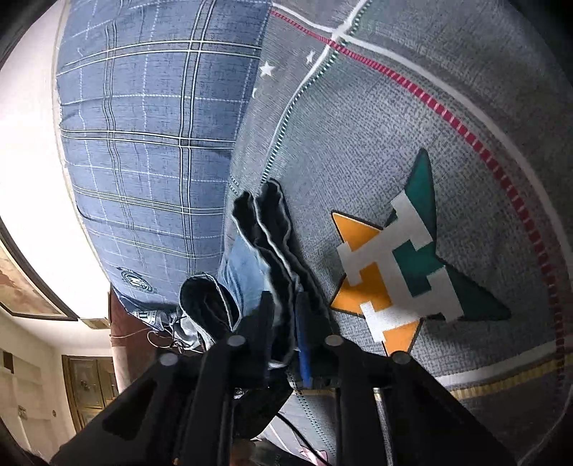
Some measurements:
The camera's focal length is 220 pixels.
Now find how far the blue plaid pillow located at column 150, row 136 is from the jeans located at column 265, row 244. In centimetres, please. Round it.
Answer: 31 cm
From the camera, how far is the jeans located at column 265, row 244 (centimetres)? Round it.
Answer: 18 cm
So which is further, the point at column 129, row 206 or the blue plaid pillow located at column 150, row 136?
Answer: The point at column 129, row 206
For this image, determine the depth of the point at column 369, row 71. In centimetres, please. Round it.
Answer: 9 cm
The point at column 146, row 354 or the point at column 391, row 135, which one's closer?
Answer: The point at column 391, row 135
